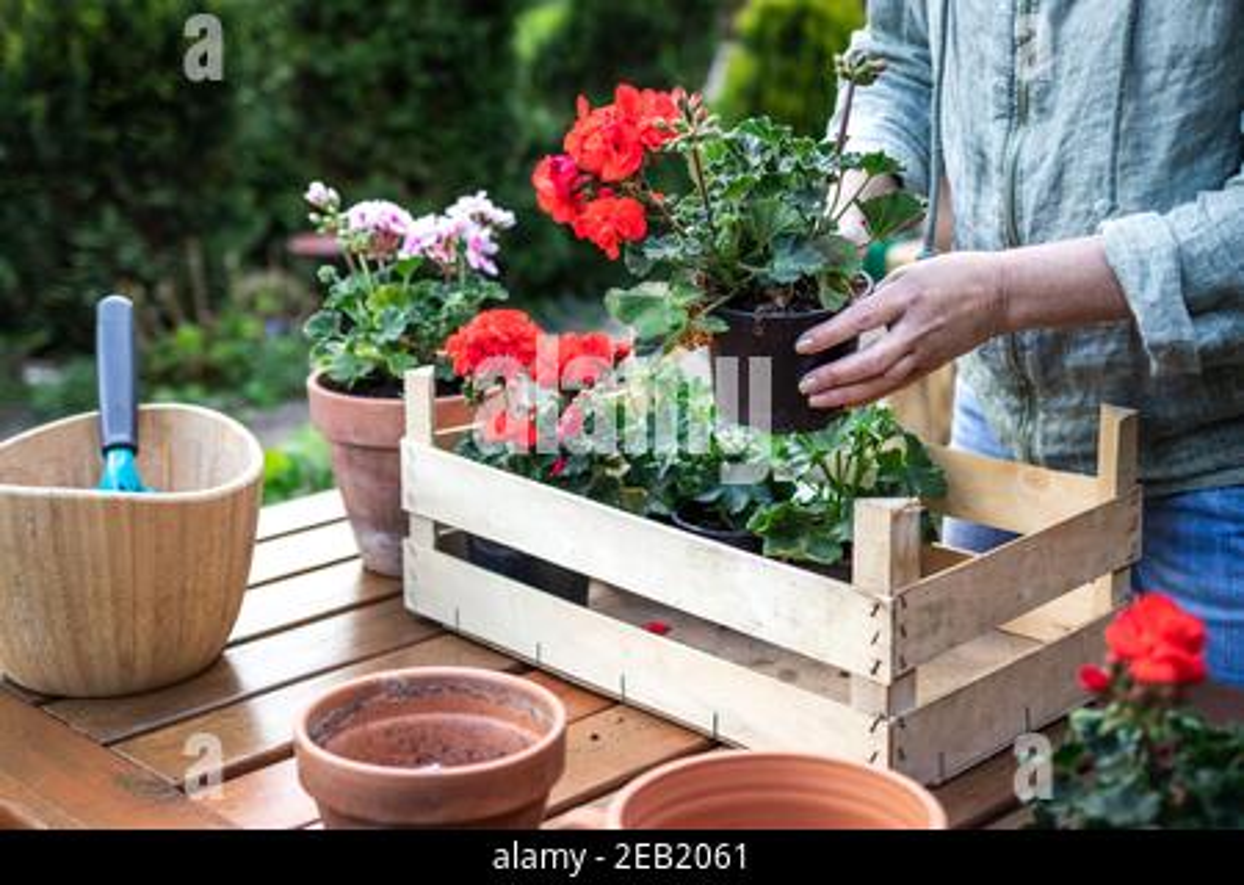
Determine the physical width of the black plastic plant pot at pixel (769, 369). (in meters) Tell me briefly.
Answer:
Roughly 0.10 m.
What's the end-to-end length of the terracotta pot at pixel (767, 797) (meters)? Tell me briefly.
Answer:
Maybe 0.21 m.
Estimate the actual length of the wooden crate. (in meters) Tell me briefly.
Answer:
Estimated 0.49 m.
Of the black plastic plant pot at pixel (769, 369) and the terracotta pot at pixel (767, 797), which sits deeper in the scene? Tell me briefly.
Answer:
The black plastic plant pot is the farther one.
